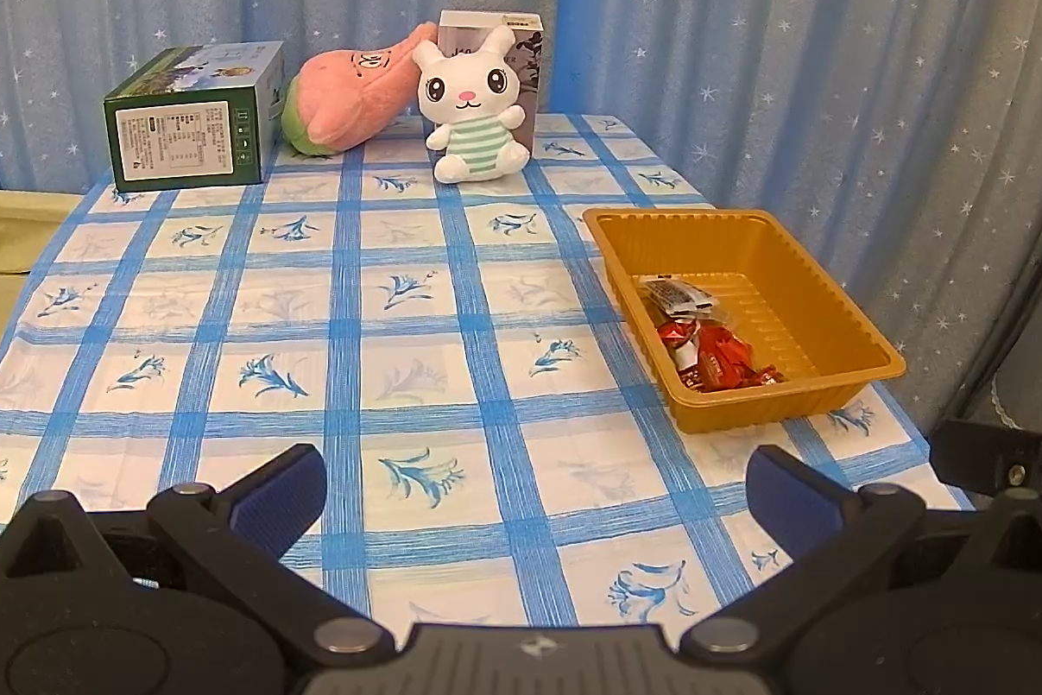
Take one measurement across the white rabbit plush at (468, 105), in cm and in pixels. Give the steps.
Physical span ≈ 11.7 cm
Edge pixels: (422, 113), (515, 99)
Span in pixels = √((515 − 422)² + (113 − 99)²) = 94 px
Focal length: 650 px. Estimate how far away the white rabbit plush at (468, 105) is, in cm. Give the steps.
Depth = focal length × physical span ÷ span in pixels = 650 × 11.7 ÷ 94 = 80.9 cm
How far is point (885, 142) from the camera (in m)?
1.10
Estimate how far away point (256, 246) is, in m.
0.64
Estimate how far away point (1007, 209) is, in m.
1.10
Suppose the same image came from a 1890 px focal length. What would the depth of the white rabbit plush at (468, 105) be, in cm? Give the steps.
Depth = focal length × physical span ÷ span in pixels = 1890 × 11.7 ÷ 94 = 235.2 cm
